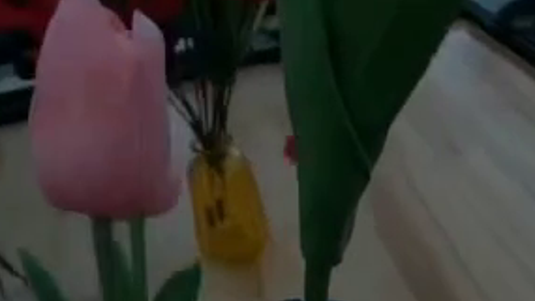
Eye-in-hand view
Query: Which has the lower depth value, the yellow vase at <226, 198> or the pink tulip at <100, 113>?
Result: That's the pink tulip.
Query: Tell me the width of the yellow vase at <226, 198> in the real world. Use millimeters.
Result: The yellow vase at <226, 198>: about 58 millimeters.
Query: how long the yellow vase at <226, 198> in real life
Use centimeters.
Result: Around 10.1 centimeters, longest side.
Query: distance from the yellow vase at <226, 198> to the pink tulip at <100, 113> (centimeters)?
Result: Straight line: 38.9 centimeters.
